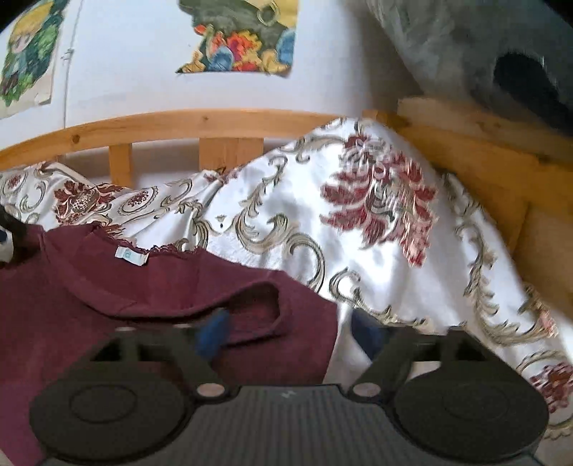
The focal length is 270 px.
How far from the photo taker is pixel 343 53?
44.5cm

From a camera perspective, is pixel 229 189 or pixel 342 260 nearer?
pixel 342 260

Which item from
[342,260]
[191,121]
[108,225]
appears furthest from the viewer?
[191,121]

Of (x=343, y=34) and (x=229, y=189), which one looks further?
(x=343, y=34)

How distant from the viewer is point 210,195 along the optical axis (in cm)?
34.3

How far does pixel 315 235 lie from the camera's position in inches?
9.89

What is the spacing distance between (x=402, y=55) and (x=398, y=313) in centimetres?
41.3

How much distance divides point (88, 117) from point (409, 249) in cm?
65.0

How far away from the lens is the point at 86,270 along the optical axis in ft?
0.71

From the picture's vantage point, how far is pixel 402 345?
7.6cm

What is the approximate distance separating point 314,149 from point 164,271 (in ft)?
0.82

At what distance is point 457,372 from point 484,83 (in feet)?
0.97

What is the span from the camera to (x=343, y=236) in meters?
0.25

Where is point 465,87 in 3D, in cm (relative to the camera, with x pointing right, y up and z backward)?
(21.2, 19.5, -22.3)

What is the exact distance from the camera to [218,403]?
0.05m

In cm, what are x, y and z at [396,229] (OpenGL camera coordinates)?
(10.4, 1.9, -24.4)

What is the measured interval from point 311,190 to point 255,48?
373 millimetres

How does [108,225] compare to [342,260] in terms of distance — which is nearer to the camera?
[342,260]

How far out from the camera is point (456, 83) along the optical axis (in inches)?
9.23

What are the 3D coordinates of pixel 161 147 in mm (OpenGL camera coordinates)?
(-245, 195, -438)

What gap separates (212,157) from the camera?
0.45m

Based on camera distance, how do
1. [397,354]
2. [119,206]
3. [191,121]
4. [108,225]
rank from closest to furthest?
[397,354]
[108,225]
[119,206]
[191,121]

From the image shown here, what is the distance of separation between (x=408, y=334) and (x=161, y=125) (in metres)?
0.49
